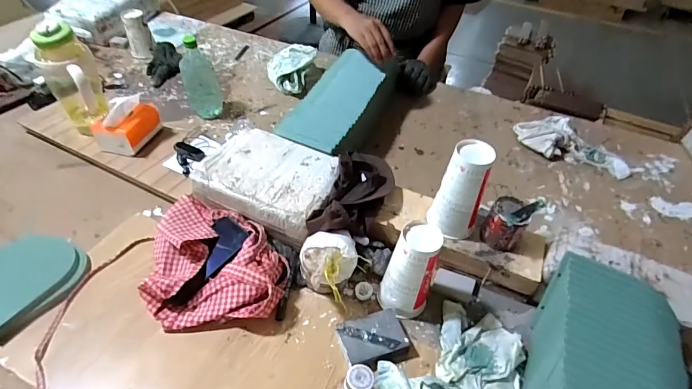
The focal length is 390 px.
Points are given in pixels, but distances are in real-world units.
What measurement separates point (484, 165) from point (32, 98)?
119.4 centimetres

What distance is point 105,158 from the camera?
87.8 cm

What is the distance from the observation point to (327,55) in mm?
1311

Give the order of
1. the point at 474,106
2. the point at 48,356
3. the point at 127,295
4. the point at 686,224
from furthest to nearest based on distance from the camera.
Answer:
1. the point at 474,106
2. the point at 686,224
3. the point at 127,295
4. the point at 48,356

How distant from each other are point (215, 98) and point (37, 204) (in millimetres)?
468

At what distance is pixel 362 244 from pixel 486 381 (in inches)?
11.37

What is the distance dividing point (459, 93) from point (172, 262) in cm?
97.1

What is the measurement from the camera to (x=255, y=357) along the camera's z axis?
1.968ft

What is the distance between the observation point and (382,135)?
1.041 m

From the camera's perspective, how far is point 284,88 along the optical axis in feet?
3.758

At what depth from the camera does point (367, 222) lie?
0.723 meters

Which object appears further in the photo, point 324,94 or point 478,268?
point 324,94

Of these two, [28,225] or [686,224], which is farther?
[686,224]

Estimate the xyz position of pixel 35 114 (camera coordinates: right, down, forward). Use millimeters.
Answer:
(-797, -205, 1011)

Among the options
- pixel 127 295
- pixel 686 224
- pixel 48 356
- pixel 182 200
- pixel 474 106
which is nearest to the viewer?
pixel 48 356

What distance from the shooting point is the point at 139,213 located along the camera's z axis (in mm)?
805

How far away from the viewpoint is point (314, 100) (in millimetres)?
991

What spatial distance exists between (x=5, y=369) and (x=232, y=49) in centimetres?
109.9

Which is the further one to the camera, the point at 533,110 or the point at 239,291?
the point at 533,110

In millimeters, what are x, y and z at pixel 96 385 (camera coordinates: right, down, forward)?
(-348, 267, 550)

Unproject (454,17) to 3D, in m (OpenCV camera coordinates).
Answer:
(0.347, -0.567, 1.263)

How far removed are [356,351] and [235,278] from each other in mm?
226

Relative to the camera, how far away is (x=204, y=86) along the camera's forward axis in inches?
40.58
